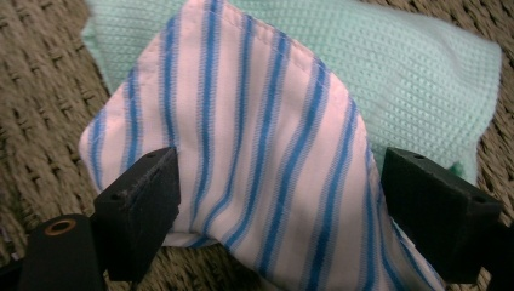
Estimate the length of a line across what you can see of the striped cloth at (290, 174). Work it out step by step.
Physical size: about 6.3 cm
Edges: (228, 249), (352, 100)
Size in the image = sqrt((352 - 228)^2 + (249 - 100)^2) = 194 px
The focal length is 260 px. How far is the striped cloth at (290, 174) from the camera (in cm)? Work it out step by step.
Distance from the camera = focal length * physical size / size in the image = 260 * 6.3 / 194 = 8.4 cm
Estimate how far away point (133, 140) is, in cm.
8.8
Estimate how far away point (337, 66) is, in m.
0.102
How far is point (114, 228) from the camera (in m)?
0.062
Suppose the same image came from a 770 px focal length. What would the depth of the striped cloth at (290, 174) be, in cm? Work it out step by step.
Distance from the camera = focal length * physical size / size in the image = 770 * 6.3 / 194 = 25.0 cm
